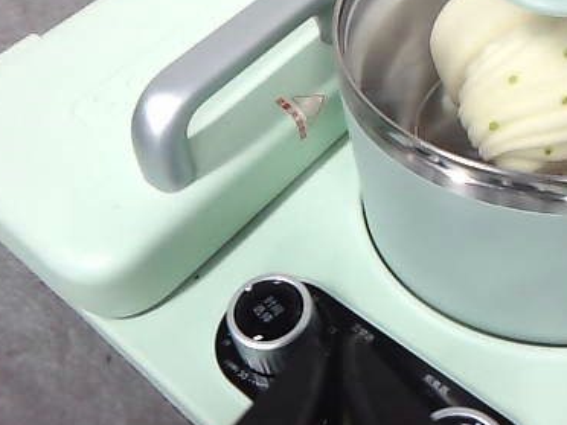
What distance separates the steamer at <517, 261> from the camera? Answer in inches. 8.4 in.
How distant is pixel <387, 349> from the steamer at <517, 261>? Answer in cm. 6.8 cm.
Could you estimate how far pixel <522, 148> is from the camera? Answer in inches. 9.4 in.
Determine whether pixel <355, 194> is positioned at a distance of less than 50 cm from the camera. Yep.
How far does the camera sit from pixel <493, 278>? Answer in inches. 8.9 in.
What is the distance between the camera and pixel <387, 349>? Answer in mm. 258 mm.
